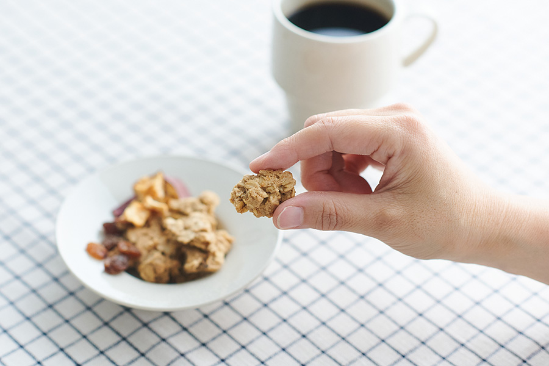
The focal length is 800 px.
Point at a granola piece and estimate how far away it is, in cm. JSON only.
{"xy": [263, 192], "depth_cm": 44.5}
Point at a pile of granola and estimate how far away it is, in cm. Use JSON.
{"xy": [163, 235], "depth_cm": 50.2}
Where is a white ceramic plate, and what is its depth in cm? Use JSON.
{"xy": [158, 295], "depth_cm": 47.1}
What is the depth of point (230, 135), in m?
0.61
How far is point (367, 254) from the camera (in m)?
0.52
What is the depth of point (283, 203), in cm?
44.4
